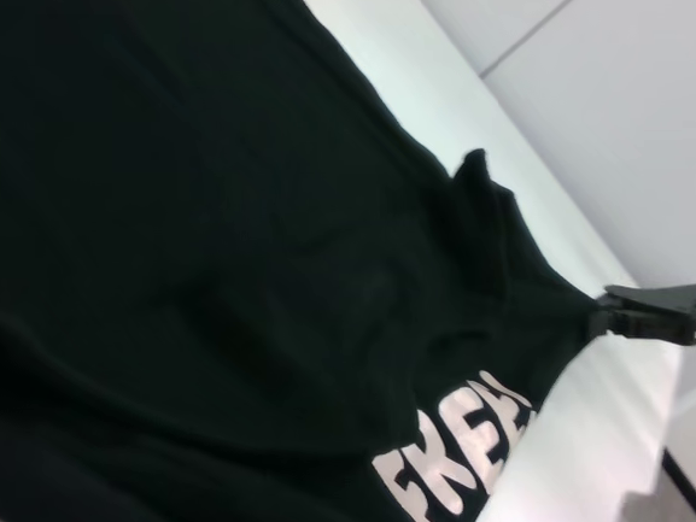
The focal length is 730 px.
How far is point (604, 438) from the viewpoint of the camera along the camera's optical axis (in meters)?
0.54

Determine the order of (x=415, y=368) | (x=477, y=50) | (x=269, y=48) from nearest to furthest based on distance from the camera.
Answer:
1. (x=415, y=368)
2. (x=269, y=48)
3. (x=477, y=50)

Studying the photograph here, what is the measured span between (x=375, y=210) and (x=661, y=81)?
53.6 centimetres

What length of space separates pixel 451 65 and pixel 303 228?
0.55m

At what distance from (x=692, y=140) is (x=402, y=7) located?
14.57 inches

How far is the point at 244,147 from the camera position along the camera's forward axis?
41.6 cm

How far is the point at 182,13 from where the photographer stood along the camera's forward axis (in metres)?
0.45

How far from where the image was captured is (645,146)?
2.898 feet

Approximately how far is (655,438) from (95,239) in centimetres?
50.1

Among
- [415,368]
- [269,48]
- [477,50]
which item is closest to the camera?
[415,368]

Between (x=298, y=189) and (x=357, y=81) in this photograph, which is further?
(x=357, y=81)

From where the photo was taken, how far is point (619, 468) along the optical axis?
0.53 meters

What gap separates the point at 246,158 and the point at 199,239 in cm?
8.3

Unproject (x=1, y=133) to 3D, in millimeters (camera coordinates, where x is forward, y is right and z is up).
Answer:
(298, -140, 52)

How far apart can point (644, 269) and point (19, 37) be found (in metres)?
0.78

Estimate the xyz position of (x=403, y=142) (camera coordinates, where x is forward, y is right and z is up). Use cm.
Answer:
(55.3, 4.2, 8.9)

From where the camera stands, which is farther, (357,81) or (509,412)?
(357,81)

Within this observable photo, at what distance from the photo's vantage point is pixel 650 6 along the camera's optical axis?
849 millimetres

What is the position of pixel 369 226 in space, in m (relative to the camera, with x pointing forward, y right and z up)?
(0.470, 0.014, 0.022)

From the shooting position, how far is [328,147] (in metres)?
0.49

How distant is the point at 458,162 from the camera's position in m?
0.69

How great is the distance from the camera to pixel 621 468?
1.733ft

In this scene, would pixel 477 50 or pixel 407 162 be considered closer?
pixel 407 162
